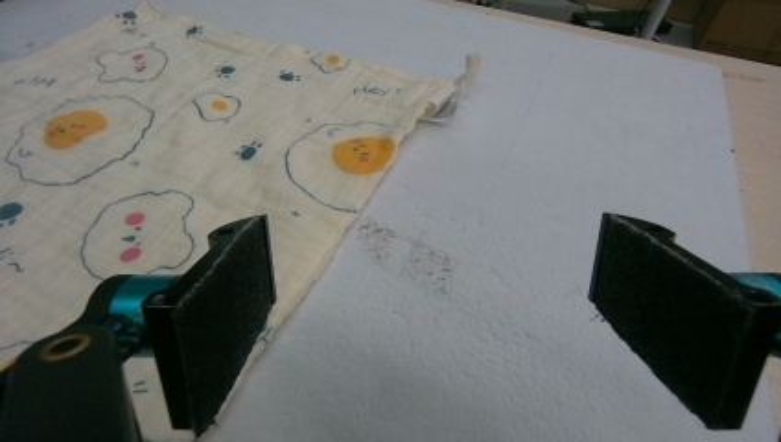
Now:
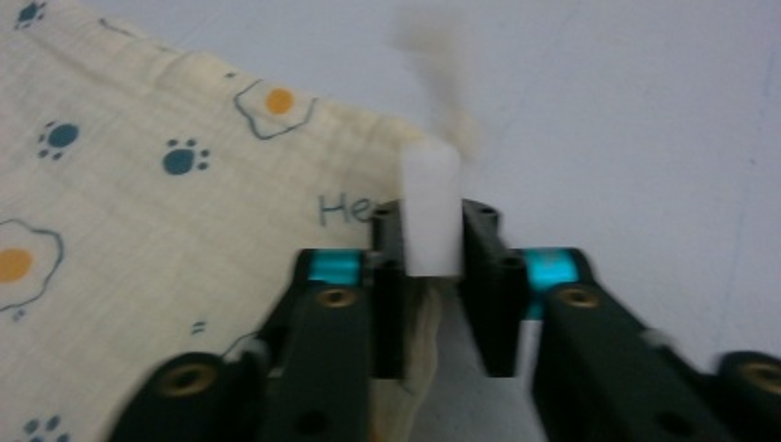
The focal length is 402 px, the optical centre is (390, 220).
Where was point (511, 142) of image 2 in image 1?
[438, 74]
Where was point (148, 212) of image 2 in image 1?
[276, 92]
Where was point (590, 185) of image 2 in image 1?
[472, 86]
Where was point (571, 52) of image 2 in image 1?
[467, 48]
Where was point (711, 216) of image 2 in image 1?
[521, 94]
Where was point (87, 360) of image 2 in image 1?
[261, 130]
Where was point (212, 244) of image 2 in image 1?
[309, 100]
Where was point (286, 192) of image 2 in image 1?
[340, 86]
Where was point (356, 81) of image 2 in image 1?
[367, 55]
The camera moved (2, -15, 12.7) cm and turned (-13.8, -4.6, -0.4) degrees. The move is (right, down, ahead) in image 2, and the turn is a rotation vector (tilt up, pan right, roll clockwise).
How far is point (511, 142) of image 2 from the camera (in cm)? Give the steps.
In image 1: (438, 74)
Lens distortion: small
Without the rotation = (438, 74) rotated by (13.8, 4.6, 0.4) degrees = (481, -51)
Shift in y = -51 - 142 = -193 px
Pixels from centre = -51 - 220 = -271 px
Depth = (focal length · move down - pixels from centre · move ahead) / shift = (402 · (-15) - (-271) · 12.7) / (-193) = (-6030 - (-3441.7)) / (-193) = -2588.3 / (-193) = 13.4 cm
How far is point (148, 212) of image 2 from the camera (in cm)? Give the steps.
In image 1: (276, 92)
Lens distortion: small
Without the rotation = (276, 92) rotated by (13.8, 4.6, 0.4) degrees = (301, -23)
Shift in y = -23 - 212 = -235 px
Pixels from centre = -23 - 220 = -243 px
Depth = (focal length · move down - pixels from centre · move ahead) / shift = (402 · (-15) - (-243) · 12.7) / (-235) = (-6030 - (-3086.1)) / (-235) = -2943.9 / (-235) = 12.5 cm
